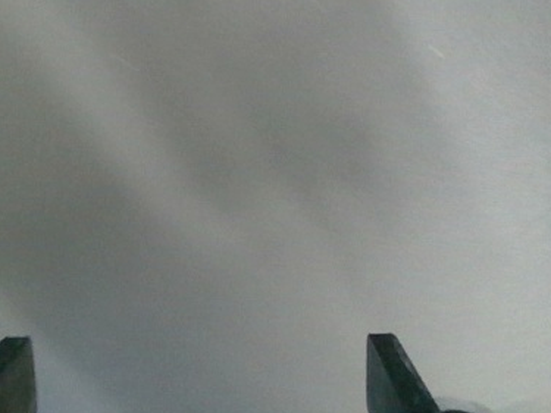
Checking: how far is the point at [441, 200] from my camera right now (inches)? 11.1
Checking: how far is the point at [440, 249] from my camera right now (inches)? 11.7
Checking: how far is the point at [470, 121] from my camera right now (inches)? 10.1
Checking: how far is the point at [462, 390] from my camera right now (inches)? 14.2
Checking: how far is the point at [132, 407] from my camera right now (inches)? 15.3
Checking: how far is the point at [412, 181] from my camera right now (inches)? 10.8
